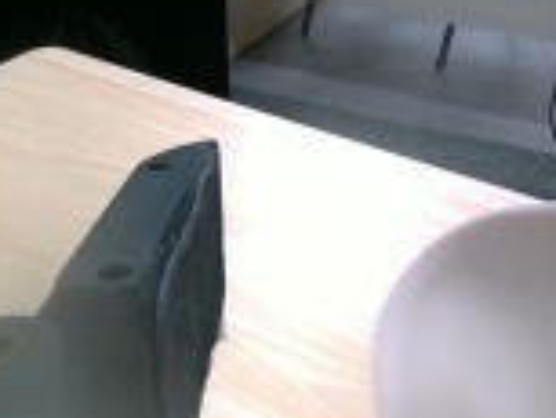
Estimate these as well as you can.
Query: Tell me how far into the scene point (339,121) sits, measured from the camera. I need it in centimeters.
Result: Its depth is about 177.7 centimeters.
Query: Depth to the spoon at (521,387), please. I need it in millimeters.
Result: Its depth is about 168 millimeters.
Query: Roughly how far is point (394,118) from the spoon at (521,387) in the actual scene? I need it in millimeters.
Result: It's about 1634 millimeters.
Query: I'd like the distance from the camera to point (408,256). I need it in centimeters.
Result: Estimated at 42.2 centimeters.
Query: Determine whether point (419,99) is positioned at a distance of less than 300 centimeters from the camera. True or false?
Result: True
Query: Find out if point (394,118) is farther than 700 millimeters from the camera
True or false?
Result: True
